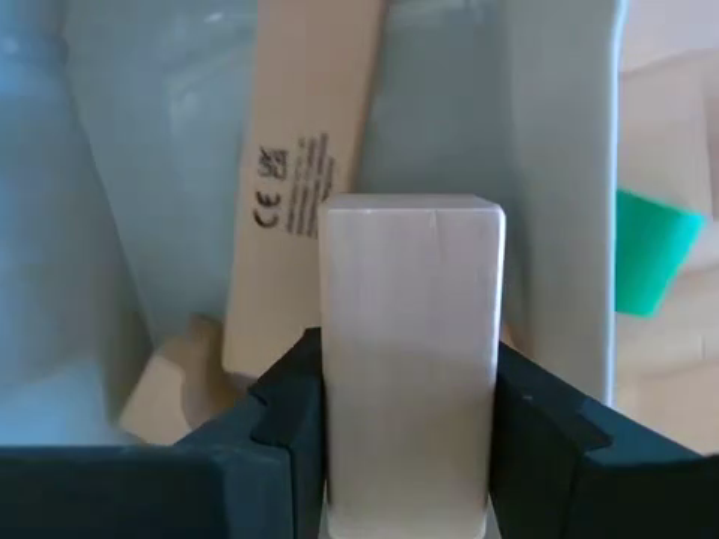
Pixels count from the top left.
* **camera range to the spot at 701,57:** 128 millimetres.
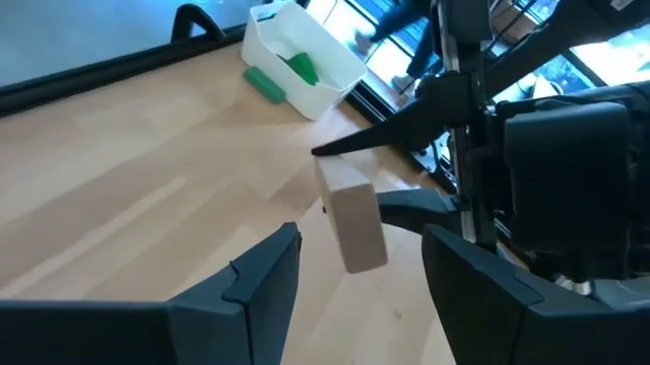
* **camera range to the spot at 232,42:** 583 millimetres.
